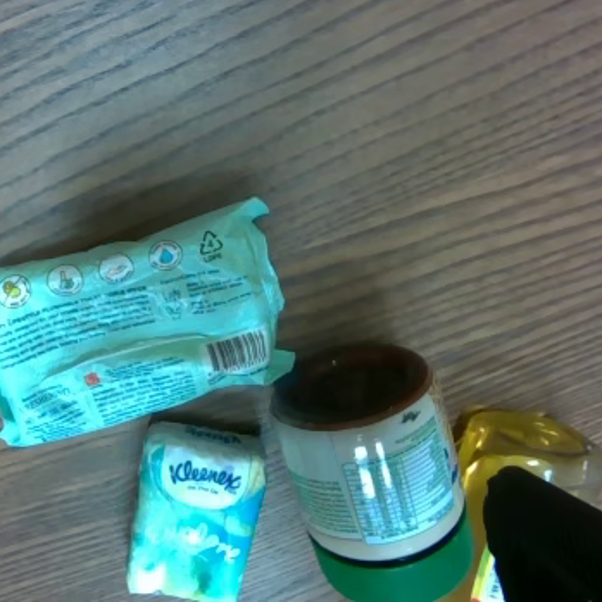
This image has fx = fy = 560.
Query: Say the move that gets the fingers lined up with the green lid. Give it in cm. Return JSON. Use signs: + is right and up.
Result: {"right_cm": 8, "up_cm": -12}
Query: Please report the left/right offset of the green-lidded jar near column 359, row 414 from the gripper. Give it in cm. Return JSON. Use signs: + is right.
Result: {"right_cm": 5}
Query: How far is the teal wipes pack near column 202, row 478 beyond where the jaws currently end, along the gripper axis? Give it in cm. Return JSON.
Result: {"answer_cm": 11}
